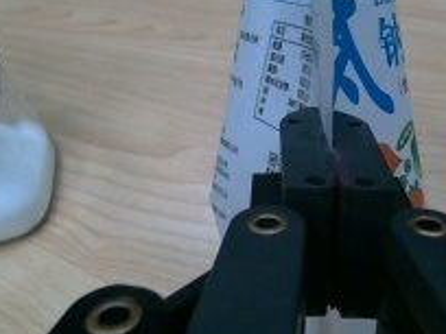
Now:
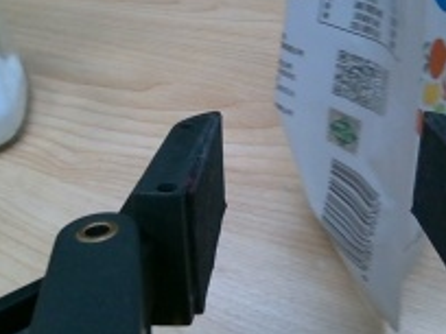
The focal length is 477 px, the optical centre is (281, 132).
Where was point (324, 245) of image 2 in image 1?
out of view
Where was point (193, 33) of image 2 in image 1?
[219, 80]
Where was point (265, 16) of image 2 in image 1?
hidden
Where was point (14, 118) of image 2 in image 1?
[41, 203]
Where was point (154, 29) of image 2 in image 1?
[179, 74]
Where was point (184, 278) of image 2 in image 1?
on the gripper
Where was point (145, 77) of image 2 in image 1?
[169, 139]
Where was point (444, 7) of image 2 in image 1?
moved
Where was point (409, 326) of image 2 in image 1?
out of view
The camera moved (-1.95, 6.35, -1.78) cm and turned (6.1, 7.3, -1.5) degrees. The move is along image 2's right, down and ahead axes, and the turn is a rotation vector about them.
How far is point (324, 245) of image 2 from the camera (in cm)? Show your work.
In image 1: out of view, so can't triangulate
Estimated depth ≈ 18.6 cm
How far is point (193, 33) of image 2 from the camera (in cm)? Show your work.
In image 1: (219, 80)
Lens distortion: small
Corrected for the turn = (219, 80) rotated by (-6.1, -7.3, 1.5) degrees = (157, 128)
Parallax in y = 128 − 33 = 95 px
Pixels from centre = 128 − 132 = -4 px
Depth = (focal length × move down − pixels from centre × move ahead) ÷ parallax = (477 × 6.35 − (-4) × (-1.78)) ÷ 95 = (3028.95 − 7.12) ÷ 95 = 3021.83 ÷ 95 = 31.8 cm
